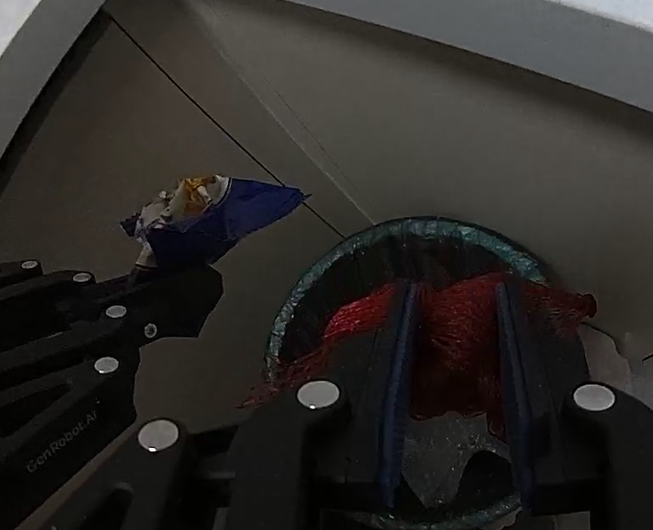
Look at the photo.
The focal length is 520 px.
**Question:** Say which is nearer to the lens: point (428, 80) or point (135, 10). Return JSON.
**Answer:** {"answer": "point (428, 80)"}

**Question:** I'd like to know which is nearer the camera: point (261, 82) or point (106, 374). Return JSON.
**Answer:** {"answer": "point (106, 374)"}

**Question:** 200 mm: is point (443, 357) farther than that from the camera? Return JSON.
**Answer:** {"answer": false}

